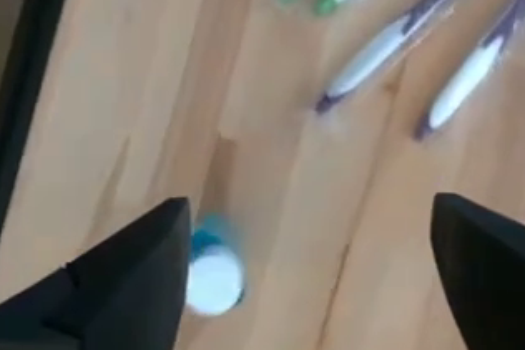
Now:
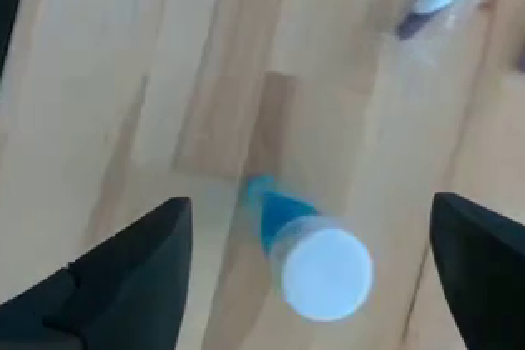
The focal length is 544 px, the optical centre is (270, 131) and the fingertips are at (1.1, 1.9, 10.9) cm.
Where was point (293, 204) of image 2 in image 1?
[235, 239]
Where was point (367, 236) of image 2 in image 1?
[292, 265]
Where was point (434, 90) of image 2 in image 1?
[344, 153]
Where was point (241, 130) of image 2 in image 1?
[197, 178]
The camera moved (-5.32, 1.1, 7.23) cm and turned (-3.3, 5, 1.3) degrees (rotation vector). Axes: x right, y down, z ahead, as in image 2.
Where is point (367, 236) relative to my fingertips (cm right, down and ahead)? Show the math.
Same point in image 1: (292, 265)
Lens distortion: small
Without the rotation = (292, 265) rotated by (3.3, -5, -1.3) degrees = (247, 232)
Shift in x = 247 − 367 = -120 px
Pixels from centre = 247 − 270 = -23 px
Depth = (focal length × move right − pixels from centre × move ahead) / shift = (544 × (-5.32) − (-23) × 7.23) / (-120) = (-2894.08 − (-166.29)) / (-120) = -2727.79 / (-120) = 22.7 cm
Right of the camera = (x − centre x) × depth / focal length = (367 − 270) × 22.7 / 544 = 4.0 cm
Down from the camera = (y − centre y) × depth / focal length = (236 − 131) × 22.7 / 544 = 4.4 cm
Offset = (right, down, depth) − fingertips = (4.0, 4.4, 22.7) − (1.1, 1.9, 10.9) = (2.9, 2.5, 11.8) cm
Is that point where the fingertips would close? no
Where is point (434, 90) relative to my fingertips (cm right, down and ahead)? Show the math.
Same point in image 1: (344, 153)
Lens distortion: small
Without the rotation = (344, 153) rotated by (3.3, -5, -1.3) degrees = (296, 120)
Shift in x = 296 − 434 = -138 px
Pixels from centre = 296 − 270 = 26 px
Depth = (focal length × move right − pixels from centre × move ahead) / shift = (544 × (-5.32) − 26 × 7.23) / (-138) = (-2894.08 − 187.98) / (-138) = -3082.06 / (-138) = 22.3 cm
Right of the camera = (x − centre x) × depth / focal length = (434 − 270) × 22.3 / 544 = 6.7 cm
Down from the camera = (y − centre y) × depth / focal length = (90 − 131) × 22.3 / 544 = -1.7 cm
Offset = (right, down, depth) − fingertips = (6.7, -1.7, 22.3) − (1.1, 1.9, 10.9) = (5.6, -3.6, 11.4) cm
Is that point where the fingertips would close? no
